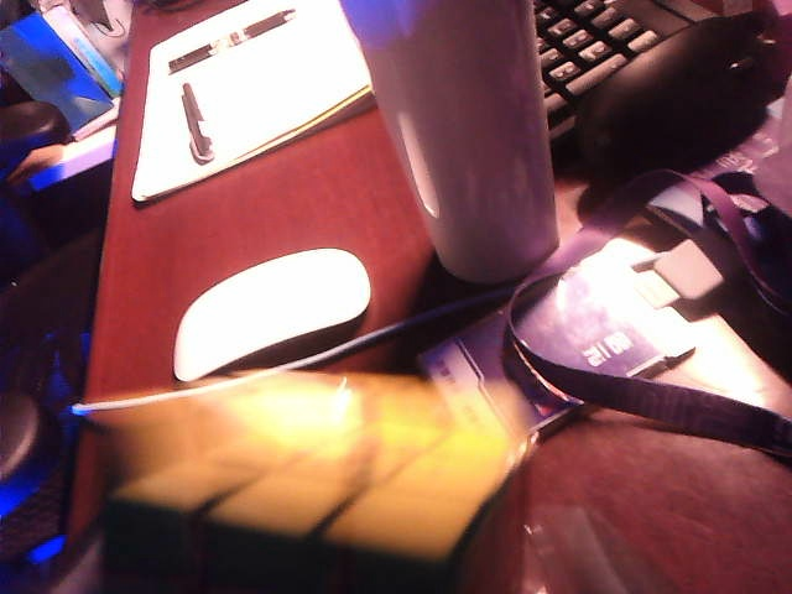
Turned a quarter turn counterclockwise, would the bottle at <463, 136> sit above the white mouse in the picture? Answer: yes
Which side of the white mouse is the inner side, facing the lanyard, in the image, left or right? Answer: right
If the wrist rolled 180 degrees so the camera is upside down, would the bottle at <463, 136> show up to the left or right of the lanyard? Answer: right
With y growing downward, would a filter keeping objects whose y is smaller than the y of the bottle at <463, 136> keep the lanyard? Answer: no
